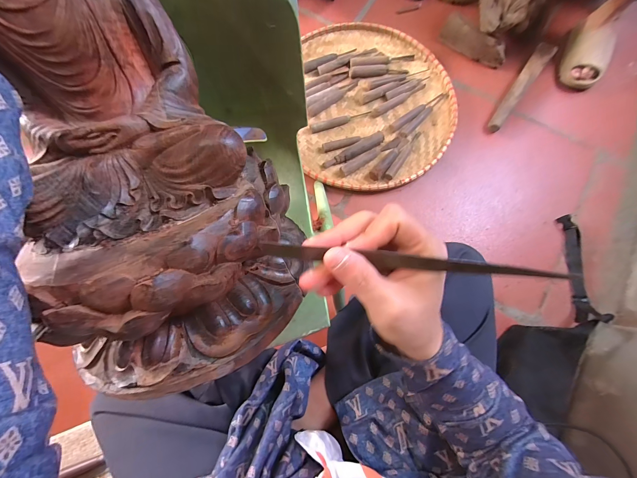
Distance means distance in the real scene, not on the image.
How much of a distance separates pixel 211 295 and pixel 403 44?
0.874 meters

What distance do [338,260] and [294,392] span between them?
0.300 m

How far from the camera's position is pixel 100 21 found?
0.192 meters

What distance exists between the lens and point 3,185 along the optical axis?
0.164 meters

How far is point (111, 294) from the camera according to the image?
0.567 ft

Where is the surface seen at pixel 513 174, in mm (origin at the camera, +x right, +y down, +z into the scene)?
(473, -155, 681)

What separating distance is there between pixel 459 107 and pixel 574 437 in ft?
2.506

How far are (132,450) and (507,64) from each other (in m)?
1.141

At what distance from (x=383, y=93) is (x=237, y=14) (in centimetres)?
58.1

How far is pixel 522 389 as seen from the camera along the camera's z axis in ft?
1.876

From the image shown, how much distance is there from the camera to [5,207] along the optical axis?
0.162 meters

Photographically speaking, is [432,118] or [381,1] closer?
[432,118]

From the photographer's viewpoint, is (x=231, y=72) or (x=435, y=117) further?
(x=435, y=117)

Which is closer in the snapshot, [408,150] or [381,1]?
[408,150]

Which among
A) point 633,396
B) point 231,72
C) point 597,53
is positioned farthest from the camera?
point 597,53

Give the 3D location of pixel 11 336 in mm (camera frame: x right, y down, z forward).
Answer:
(-159, 50, 145)

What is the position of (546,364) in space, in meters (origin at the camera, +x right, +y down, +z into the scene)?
(0.456, 0.251, 0.563)

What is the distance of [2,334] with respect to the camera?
0.141 metres

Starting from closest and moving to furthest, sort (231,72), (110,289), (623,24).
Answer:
1. (110,289)
2. (231,72)
3. (623,24)

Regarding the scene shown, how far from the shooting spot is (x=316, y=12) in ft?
2.611

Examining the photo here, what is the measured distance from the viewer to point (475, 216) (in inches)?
26.64

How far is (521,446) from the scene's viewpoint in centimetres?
25.4

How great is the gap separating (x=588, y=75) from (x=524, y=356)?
707 mm
